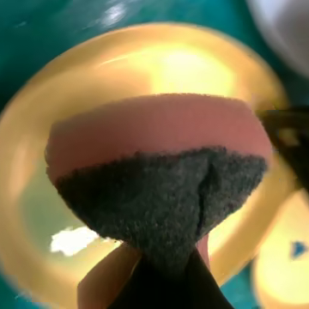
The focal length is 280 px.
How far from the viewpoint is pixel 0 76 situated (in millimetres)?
137

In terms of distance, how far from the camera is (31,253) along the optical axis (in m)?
0.169

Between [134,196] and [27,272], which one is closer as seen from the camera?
[134,196]

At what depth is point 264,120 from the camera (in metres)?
0.172

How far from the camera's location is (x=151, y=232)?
0.069 metres

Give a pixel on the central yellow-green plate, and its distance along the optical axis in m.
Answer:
(14, 172), 0.152 m

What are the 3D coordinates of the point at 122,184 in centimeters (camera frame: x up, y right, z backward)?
(-0.7, -0.7, -6.5)

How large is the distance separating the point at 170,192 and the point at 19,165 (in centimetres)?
11.4

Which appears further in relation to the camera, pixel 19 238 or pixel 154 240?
pixel 19 238

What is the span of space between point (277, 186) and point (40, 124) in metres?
0.157

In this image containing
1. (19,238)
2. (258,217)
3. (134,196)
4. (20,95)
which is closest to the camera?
(134,196)

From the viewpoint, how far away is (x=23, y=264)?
16.7 cm

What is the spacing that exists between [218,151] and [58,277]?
15.6 cm

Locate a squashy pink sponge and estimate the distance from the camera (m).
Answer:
(151, 129), 0.066 m

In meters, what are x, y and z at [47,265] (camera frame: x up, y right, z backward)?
(-0.069, -0.066, -0.175)

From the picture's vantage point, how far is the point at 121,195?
66 millimetres

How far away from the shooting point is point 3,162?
14.7 cm

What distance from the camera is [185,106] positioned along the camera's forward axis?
0.230 feet

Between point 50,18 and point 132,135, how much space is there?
0.102m
